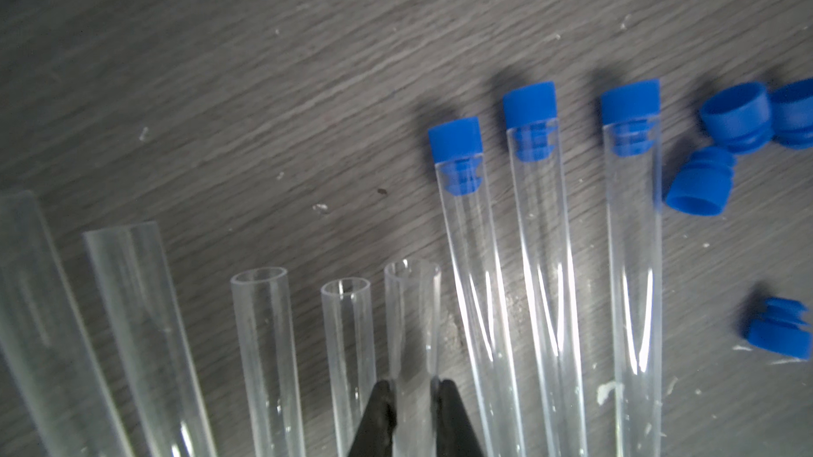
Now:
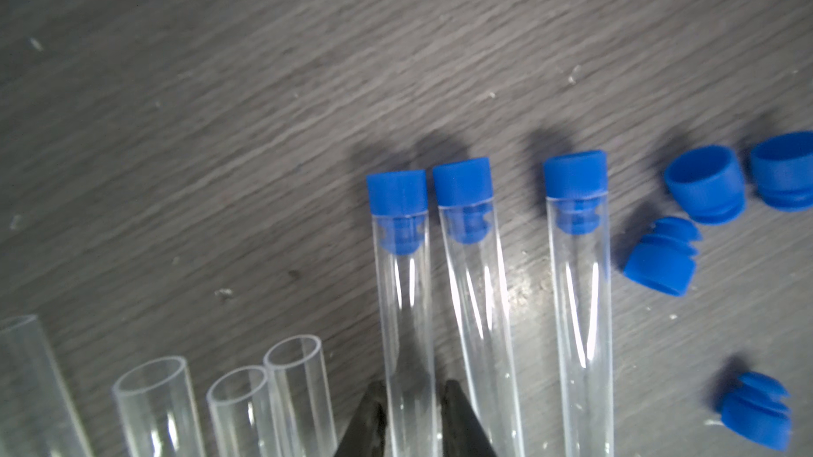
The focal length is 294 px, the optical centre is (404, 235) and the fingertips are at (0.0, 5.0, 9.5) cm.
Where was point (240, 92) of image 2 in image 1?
[347, 24]
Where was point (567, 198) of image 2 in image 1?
[623, 121]
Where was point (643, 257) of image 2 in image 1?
[685, 181]
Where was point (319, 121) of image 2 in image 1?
[413, 53]
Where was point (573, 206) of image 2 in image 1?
[629, 128]
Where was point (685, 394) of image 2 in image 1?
[716, 320]
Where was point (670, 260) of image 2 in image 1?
[711, 180]
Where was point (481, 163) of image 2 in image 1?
[547, 86]
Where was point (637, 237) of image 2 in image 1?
[677, 168]
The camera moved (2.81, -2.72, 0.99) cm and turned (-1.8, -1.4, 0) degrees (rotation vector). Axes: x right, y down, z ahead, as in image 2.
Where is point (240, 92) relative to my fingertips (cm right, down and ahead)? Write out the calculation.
In image 1: (347, 24)
Lens distortion: small
Corrected for the turn = (347, 24) rotated by (1.8, 1.4, 0) degrees = (353, 11)
Parallax in x = 353 - 240 = 113 px
Pixels from centre = 353 - 404 = -51 px
Depth = (focal length * move right - pixels from centre * move ahead) / parallax = (294 * 2.81 - (-51) * 0.99) / 113 = (826.14 - (-50.49)) / 113 = 876.63 / 113 = 7.8 cm
Right of the camera ~ -4.3 cm
Down from the camera ~ -3.5 cm
From the fingertips = (right, down, depth) - fingertips = (-4.3, -3.5, 7.8) - (0.0, 5.0, 9.5) = (-4.3, -8.5, -1.7) cm
Between the fingers? no
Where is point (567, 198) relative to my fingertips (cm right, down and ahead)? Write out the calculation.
In image 1: (623, 121)
Lens distortion: small
Corrected for the turn = (623, 121) rotated by (1.8, 1.4, 0) degrees = (637, 108)
Parallax in y = 108 - 198 = -90 px
Pixels from centre = 108 - 235 = -127 px
Depth = (focal length * move down - pixels from centre * move ahead) / parallax = (294 * (-2.72) - (-127) * 0.99) / (-90) = (-799.68 - (-125.73)) / (-90) = -673.95 / (-90) = 7.5 cm
Right of the camera = (x - centre x) * depth / focal length = (567 - 404) * 7.5 / 294 = 4.2 cm
Down from the camera = (y - centre y) * depth / focal length = (198 - 235) * 7.5 / 294 = -0.9 cm
From the fingertips = (right, down, depth) - fingertips = (4.2, -0.9, 7.5) - (0.0, 5.0, 9.5) = (4.2, -5.9, -2.0) cm
Between the fingers? no
